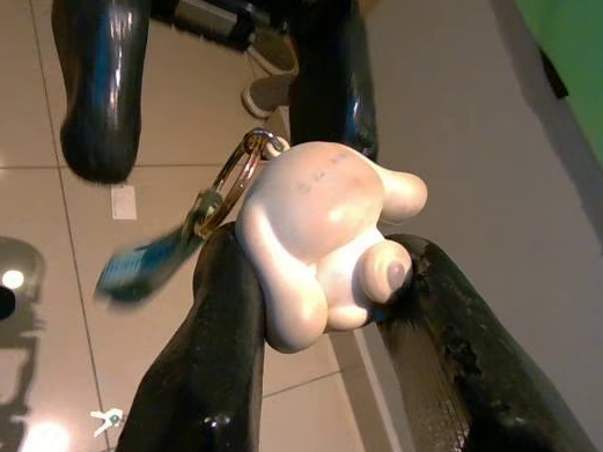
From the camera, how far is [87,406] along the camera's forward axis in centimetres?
75.7

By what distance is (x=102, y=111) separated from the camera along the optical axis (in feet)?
0.272

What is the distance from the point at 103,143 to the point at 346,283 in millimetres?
50

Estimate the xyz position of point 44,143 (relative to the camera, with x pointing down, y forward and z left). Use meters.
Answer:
(-0.155, 0.870, 0.486)

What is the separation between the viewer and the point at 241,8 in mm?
129

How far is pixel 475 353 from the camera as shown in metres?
0.065

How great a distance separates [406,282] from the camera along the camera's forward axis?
0.084 metres

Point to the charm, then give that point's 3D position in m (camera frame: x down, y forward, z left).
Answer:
(320,247), at (0.004, 0.084, -0.003)

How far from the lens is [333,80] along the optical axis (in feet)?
0.434

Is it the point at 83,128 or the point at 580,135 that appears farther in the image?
the point at 580,135

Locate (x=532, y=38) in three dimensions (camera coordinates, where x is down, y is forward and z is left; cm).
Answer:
(-27.8, 70.1, -34.3)

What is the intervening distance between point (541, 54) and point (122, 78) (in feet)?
2.457

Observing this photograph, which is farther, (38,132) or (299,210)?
(38,132)

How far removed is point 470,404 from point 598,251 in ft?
2.251

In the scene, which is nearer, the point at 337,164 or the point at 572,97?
the point at 337,164

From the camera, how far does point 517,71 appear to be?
28.61 inches

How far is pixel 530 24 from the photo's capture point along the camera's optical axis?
2.295 feet

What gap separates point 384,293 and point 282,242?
0.067 ft
